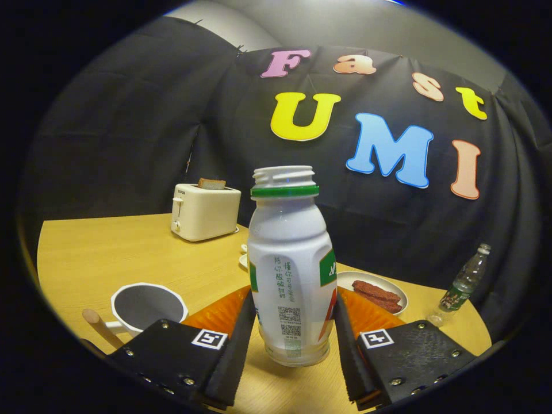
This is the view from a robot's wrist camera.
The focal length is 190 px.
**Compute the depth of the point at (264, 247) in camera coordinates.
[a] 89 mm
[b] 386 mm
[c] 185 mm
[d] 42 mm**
a

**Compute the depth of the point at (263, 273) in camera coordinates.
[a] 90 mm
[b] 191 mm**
a

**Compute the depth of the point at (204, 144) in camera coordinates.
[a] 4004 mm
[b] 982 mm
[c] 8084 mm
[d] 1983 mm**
b

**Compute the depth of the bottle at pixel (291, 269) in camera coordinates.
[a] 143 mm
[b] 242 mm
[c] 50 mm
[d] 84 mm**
d

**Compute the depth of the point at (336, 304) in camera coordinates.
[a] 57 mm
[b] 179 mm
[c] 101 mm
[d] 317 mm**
c

